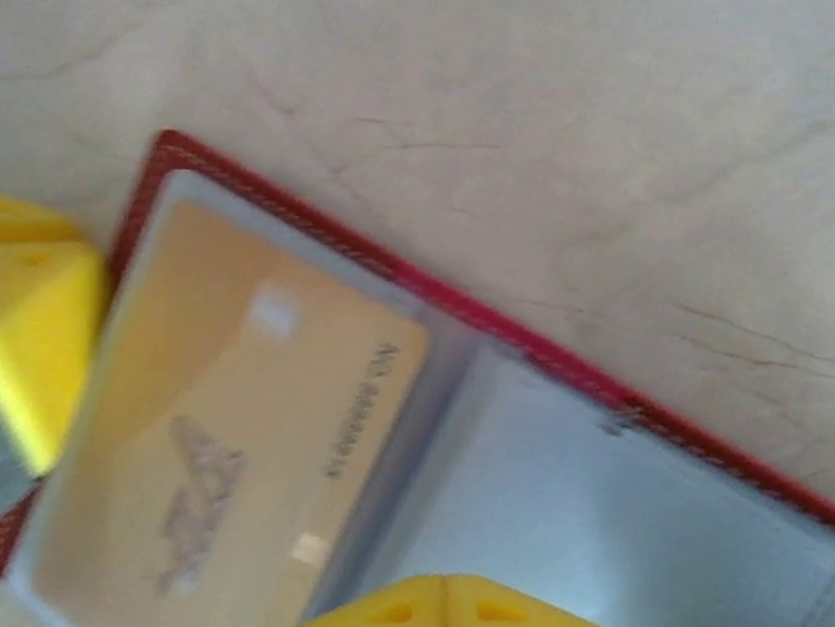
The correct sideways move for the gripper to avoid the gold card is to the right.
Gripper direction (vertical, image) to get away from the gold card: down.
